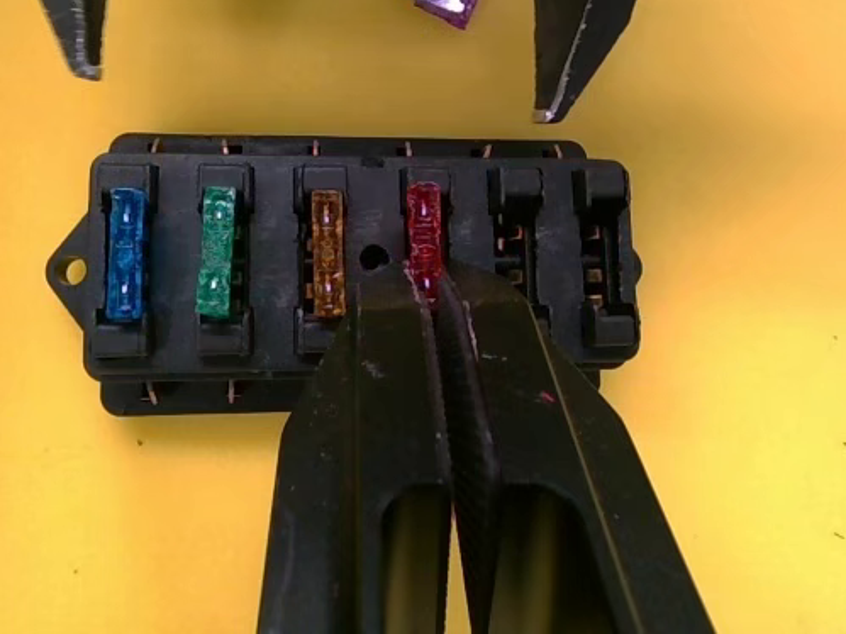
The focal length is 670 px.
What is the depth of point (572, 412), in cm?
6.5
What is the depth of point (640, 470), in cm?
6.1
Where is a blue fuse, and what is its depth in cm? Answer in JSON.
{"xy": [126, 248], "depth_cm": 10.0}
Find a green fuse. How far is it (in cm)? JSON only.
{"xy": [217, 211], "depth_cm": 10.2}
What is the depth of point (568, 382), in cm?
6.8
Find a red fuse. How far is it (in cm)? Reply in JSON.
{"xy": [424, 194], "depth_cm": 10.6}
